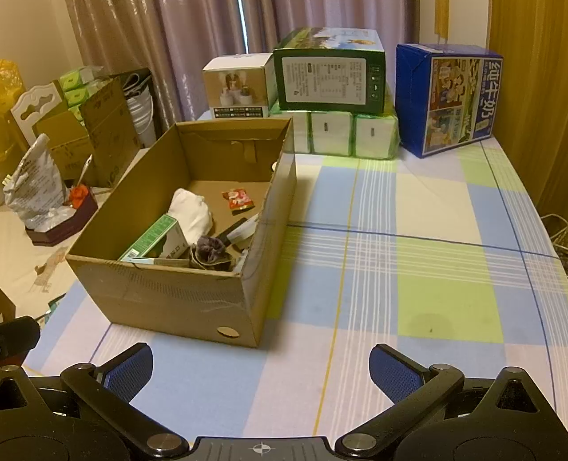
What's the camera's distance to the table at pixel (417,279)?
roughly 43 centimetres
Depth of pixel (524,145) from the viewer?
roughly 74 centimetres
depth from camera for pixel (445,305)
roughly 39 centimetres
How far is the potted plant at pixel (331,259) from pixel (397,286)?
potted plant not found
